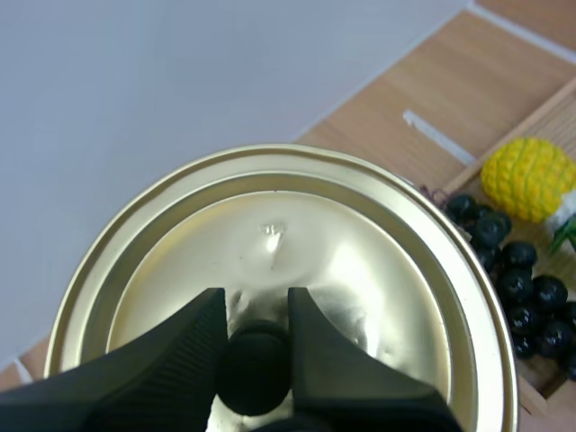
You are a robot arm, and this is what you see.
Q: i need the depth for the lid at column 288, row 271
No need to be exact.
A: 14 centimetres, roughly.
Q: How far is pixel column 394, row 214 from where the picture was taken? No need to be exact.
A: 13 centimetres or so.
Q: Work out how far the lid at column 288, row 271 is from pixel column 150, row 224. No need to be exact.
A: approx 6 centimetres
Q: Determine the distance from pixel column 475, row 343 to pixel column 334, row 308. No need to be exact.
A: They're about 5 centimetres apart.
